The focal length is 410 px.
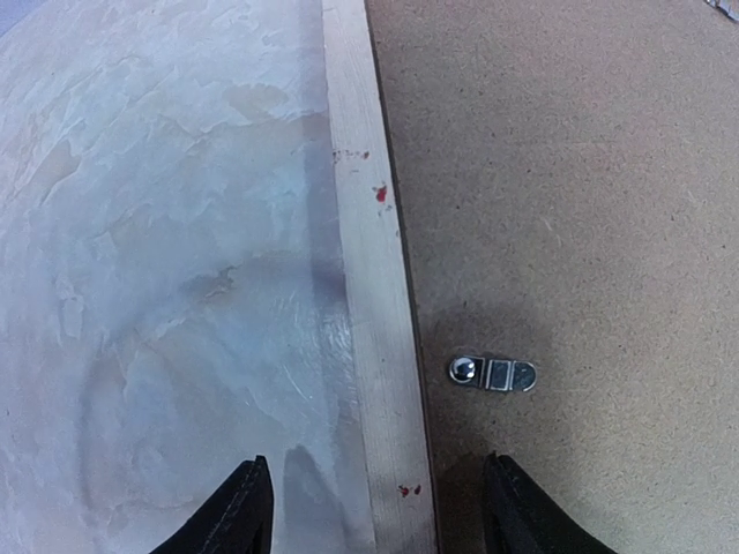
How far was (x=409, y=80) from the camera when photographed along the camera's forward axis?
0.120m

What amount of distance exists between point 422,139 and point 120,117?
13.6cm

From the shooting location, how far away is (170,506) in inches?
4.56

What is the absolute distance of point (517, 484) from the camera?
2.95 inches

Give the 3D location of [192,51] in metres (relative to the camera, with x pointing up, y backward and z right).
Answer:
(0.102, -0.152, -0.080)

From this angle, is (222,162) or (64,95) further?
(64,95)

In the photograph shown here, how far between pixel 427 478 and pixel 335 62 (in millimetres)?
121

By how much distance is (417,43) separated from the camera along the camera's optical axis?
0.122 meters

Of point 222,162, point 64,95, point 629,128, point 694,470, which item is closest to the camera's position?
point 694,470

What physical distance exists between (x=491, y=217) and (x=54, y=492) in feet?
0.667

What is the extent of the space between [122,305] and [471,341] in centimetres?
12.2

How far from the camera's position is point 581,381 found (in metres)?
0.097

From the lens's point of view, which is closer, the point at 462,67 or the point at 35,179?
the point at 462,67

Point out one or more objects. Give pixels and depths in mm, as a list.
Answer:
- small metal turn clip [493,374]: 100 mm

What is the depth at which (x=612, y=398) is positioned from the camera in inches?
3.74

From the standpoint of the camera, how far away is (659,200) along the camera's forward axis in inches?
3.99

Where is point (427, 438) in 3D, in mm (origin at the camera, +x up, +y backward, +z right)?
(-40, -96, 14)

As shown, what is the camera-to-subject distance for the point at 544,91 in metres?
0.113
